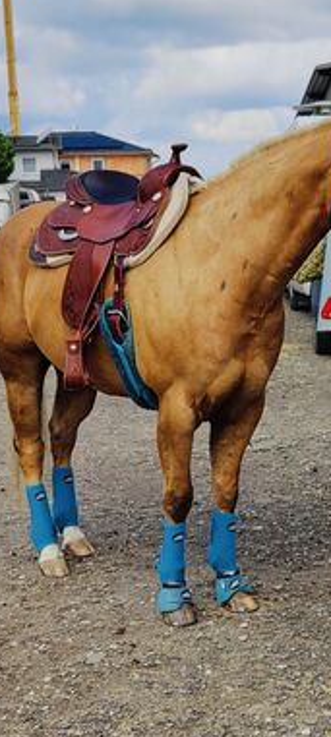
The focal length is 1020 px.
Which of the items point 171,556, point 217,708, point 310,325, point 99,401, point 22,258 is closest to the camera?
point 217,708

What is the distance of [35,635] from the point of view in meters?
4.44

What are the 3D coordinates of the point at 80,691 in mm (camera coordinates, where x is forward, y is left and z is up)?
(3908, 317, -1203)

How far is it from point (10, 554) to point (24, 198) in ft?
144

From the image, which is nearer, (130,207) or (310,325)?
(130,207)

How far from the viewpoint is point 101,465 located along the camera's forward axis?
24.6ft

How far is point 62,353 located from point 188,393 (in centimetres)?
89

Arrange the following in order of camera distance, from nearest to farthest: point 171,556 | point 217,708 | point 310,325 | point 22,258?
point 217,708 → point 171,556 → point 22,258 → point 310,325

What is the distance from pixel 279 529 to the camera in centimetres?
571

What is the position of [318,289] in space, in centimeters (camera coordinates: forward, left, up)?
(1206, -183, 95)

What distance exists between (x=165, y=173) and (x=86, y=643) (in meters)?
2.08

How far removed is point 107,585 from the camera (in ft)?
16.4

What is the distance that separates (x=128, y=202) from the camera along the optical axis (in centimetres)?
507

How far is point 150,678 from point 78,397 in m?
1.92

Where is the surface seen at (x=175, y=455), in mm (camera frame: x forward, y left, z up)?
(4297, -41, -363)

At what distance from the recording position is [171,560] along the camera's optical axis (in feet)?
14.5

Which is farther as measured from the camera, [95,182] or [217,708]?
[95,182]

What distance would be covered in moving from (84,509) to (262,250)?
2.66 metres

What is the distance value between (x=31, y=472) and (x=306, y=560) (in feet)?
4.82

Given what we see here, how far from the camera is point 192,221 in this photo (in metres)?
4.44

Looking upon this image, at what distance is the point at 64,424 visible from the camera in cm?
551

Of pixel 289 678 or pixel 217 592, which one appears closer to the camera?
pixel 289 678

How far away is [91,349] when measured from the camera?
4.83 meters
